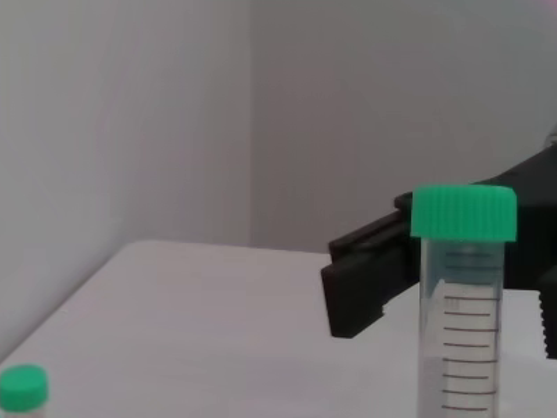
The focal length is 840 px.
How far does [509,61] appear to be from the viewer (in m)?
1.148

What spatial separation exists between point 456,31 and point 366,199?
0.267 metres

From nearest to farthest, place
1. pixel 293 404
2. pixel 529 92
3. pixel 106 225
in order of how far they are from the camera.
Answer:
pixel 293 404 < pixel 106 225 < pixel 529 92

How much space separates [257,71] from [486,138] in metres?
0.331

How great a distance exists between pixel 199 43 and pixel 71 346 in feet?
1.542

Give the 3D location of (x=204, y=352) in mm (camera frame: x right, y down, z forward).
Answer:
(-52, 102, 599)

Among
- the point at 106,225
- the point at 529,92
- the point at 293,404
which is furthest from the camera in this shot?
the point at 529,92

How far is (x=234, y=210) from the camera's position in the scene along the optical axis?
3.809ft

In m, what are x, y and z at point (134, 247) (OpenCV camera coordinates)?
(-0.133, 0.036, 0.774)

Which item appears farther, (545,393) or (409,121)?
(409,121)

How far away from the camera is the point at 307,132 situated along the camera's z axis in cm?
121.9

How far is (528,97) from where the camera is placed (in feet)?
3.799

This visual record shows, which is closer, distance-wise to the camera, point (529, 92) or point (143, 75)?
point (143, 75)

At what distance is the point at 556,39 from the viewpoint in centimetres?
113.2

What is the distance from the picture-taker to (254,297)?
26.92 inches

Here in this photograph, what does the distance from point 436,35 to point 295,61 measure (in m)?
0.194

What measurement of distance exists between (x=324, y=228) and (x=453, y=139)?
229 mm

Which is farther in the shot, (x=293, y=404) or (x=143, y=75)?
(x=143, y=75)

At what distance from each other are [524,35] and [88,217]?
683 millimetres

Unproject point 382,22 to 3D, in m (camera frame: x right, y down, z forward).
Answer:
(0.141, -0.253, 1.158)

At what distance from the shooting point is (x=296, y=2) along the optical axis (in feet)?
3.818

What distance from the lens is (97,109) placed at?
0.722 metres

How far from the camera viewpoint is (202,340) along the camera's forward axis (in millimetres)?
614
